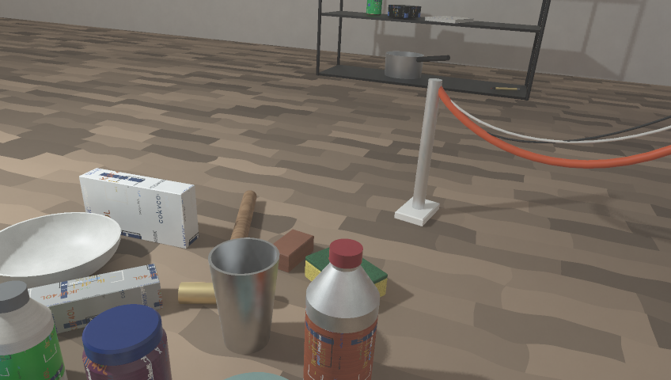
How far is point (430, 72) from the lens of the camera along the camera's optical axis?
2.29m

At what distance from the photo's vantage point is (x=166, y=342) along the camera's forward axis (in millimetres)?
376

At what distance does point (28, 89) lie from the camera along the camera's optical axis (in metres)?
1.55

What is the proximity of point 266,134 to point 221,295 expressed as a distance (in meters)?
0.80

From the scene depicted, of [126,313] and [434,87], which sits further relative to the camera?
[434,87]

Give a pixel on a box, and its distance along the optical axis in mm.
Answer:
(143, 206), 698 mm

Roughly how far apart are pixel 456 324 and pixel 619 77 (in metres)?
2.29

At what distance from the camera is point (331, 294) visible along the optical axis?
16.12 inches

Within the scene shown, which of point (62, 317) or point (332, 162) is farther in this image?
point (332, 162)

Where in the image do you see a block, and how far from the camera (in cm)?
[293, 248], 67.0 cm

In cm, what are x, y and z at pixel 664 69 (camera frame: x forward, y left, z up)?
(226.5, -160.0, 58.7)

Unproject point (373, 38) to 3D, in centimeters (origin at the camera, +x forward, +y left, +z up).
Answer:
(268.5, -21.7, 87.4)

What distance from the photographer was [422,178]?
815 mm

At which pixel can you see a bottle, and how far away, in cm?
[341,317], 40.4 cm

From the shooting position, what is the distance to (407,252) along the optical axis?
73.1 cm

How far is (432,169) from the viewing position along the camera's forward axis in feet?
3.52

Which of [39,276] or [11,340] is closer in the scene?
[11,340]

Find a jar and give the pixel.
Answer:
[126,345]

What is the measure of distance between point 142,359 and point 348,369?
0.18m

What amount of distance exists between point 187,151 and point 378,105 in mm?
741

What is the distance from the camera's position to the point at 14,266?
0.63m
